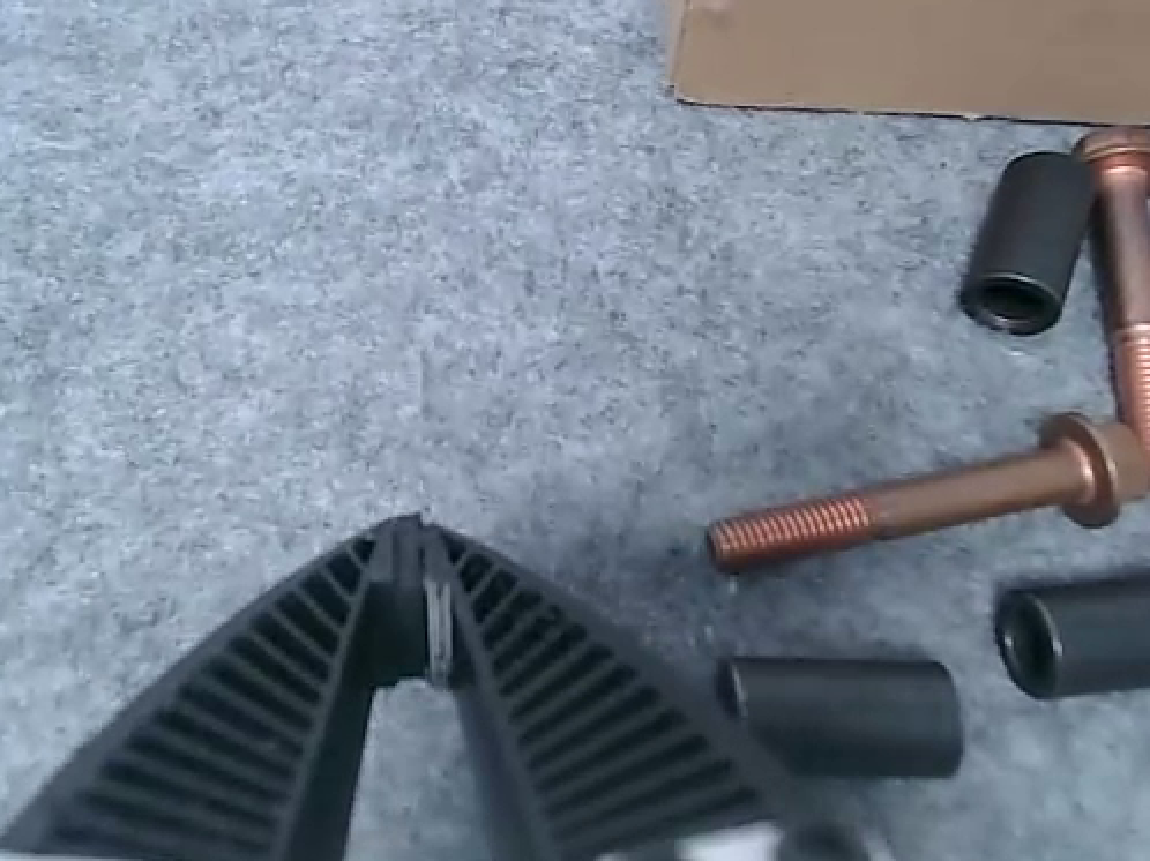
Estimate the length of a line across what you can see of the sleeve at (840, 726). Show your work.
Actual size ~ 1.7 cm
Edge pixels: (840, 776), (842, 659)
Size in the image = sqrt((842 - 840)**2 + (776 - 659)**2) = 117 px
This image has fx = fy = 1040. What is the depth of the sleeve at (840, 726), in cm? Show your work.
Depth = focal length * actual size / size in the image = 1040 * 1.7 / 117 = 15.1 cm
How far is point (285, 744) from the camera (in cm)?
9.3
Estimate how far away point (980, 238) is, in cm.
20.8
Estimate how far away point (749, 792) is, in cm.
8.2
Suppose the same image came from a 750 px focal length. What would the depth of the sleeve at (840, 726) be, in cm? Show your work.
Depth = focal length * actual size / size in the image = 750 * 1.7 / 117 = 10.9 cm
